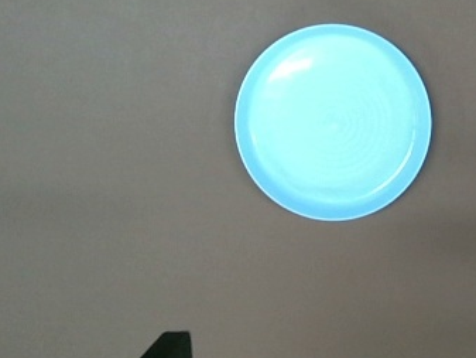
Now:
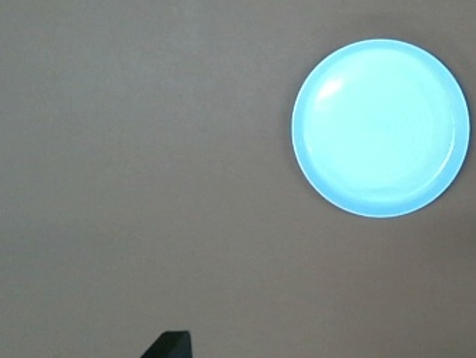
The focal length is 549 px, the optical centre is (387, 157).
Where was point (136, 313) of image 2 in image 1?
[48, 302]
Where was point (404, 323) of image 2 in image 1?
[343, 335]
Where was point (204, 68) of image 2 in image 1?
[142, 38]
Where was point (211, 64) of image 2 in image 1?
[150, 34]
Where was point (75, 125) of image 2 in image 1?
out of view
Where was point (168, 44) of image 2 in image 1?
[104, 7]
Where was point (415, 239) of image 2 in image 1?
[363, 246]
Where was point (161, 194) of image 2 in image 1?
[85, 174]
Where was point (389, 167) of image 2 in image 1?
[340, 166]
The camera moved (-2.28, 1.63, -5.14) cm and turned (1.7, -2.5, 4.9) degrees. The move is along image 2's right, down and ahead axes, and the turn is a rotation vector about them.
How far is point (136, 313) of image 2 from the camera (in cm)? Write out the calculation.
In image 1: (48, 302)
Lens distortion: small
Corrected for the turn = (48, 302) rotated by (-1.7, 2.5, -4.9) degrees = (91, 343)
Disparity in x = 91 − 136 = -45 px
Pixels from centre = 91 − 387 = -296 px
Depth = (focal length × move right − pixels from centre × move ahead) ÷ disparity = (549 × (-2.28) − (-296) × (-5.14)) ÷ (-45) = (-1251.72 − 1521.44) ÷ (-45) = -2773.16 ÷ (-45) = 61.6 cm
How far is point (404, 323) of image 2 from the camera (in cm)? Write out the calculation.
In image 1: (343, 335)
Lens distortion: small
Corrected for the turn = (343, 335) rotated by (-1.7, 2.5, -4.9) degrees = (383, 355)
Disparity in y = 355 − 323 = 32 px
Pixels from centre = 355 − 157 = 198 px
Depth = (focal length × move down − pixels from centre × move ahead) ÷ disparity = (549 × 1.63 − 198 × (-5.14)) ÷ 32 = (894.87 − (-1017.72)) ÷ 32 = 1912.59 ÷ 32 = 59.8 cm
